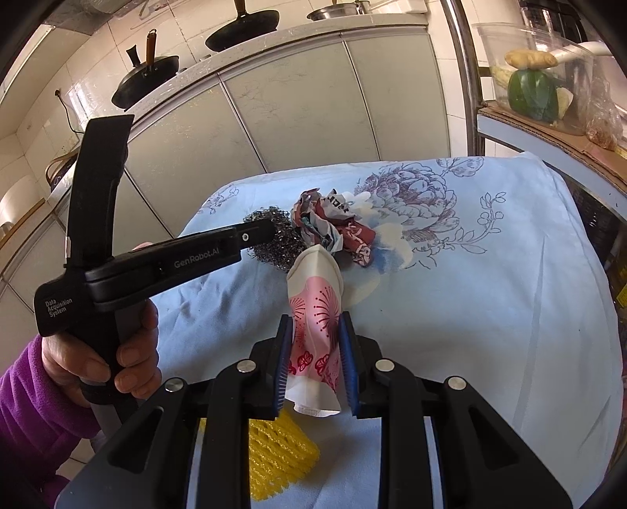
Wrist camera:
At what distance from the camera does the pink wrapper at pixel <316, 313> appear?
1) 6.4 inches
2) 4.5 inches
2
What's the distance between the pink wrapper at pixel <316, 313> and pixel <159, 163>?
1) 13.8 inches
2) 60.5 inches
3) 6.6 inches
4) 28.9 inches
4
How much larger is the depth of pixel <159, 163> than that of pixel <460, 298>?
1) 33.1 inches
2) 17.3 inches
2
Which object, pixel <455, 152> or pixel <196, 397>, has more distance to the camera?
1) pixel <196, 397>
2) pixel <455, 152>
2
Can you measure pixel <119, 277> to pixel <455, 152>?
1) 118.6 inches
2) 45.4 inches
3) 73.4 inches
2
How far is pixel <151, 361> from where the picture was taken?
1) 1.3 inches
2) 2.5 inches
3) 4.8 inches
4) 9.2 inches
3
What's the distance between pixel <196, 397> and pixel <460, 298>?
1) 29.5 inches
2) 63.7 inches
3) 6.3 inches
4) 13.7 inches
3
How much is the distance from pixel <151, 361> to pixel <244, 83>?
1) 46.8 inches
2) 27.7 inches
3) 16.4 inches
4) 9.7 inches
2
